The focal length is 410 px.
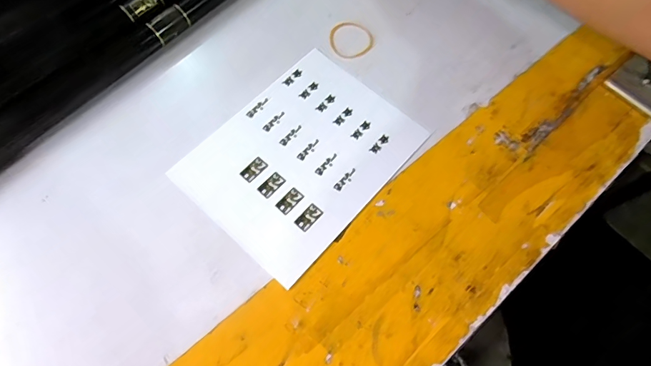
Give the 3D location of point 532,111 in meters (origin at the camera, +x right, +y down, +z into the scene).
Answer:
(0.169, -0.059, 0.332)

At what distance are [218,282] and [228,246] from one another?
0.084 ft

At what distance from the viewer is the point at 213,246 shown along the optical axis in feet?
0.953

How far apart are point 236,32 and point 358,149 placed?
15.6cm

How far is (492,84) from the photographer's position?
34.2cm

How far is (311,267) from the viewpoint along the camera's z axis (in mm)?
284

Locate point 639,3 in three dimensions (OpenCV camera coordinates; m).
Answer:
(0.196, -0.112, 0.251)

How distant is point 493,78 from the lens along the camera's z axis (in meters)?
0.345

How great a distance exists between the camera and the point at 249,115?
13.05 inches

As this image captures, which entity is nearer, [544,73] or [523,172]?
[523,172]

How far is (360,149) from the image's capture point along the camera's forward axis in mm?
320

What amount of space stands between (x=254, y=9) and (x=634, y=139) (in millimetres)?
338

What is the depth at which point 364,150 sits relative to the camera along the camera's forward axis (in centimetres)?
31.9

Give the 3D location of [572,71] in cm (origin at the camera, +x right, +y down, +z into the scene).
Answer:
(21.3, -9.7, 35.1)

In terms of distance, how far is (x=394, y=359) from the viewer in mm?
261

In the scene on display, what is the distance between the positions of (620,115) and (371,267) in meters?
0.245

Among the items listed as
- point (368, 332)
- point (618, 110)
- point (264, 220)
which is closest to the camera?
point (368, 332)

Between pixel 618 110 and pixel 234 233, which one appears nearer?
pixel 234 233

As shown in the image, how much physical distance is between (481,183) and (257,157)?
17.2cm

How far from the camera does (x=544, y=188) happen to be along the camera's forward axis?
0.305 meters

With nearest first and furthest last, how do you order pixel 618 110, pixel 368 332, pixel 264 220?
pixel 368 332 → pixel 264 220 → pixel 618 110

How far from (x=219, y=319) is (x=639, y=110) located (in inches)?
14.32

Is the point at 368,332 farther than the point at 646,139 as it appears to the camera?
No
